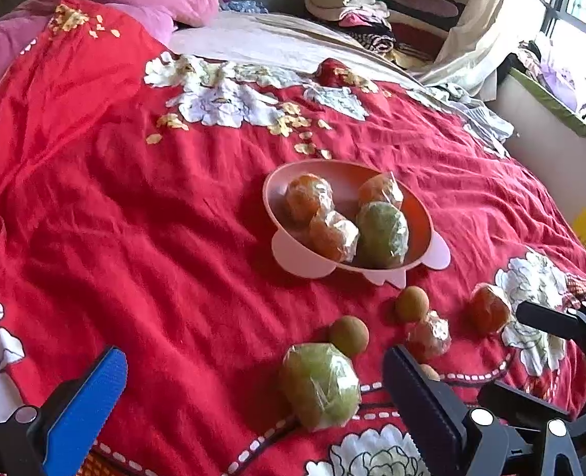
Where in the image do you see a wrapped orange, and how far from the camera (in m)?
(489, 307), 0.217 m

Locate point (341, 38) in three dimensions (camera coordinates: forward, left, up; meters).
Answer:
(1.154, -0.232, 0.851)

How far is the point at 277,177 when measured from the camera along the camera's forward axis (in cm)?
26.7

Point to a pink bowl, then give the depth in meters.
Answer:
(283, 249), 0.212 meters

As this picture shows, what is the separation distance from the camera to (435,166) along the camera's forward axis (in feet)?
1.267

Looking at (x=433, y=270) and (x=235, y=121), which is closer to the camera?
(x=433, y=270)

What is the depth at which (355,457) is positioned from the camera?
0.144 meters

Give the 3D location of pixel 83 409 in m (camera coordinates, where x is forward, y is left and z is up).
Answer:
(0.064, 0.058, -0.048)

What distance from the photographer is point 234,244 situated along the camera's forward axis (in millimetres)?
219

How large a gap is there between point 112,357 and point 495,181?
1.536ft

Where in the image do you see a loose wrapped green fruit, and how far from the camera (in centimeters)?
(319, 386), 14.3 centimeters

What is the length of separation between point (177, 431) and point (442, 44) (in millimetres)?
2064

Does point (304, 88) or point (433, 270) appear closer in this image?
point (433, 270)

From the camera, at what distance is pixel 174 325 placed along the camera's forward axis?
167 mm

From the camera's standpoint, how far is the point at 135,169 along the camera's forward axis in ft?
0.806

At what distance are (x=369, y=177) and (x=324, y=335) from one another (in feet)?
0.580

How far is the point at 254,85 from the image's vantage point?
44.7 centimetres

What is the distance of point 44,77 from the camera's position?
22.7cm

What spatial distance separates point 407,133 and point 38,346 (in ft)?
1.506

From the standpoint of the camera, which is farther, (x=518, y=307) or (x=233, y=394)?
(x=518, y=307)
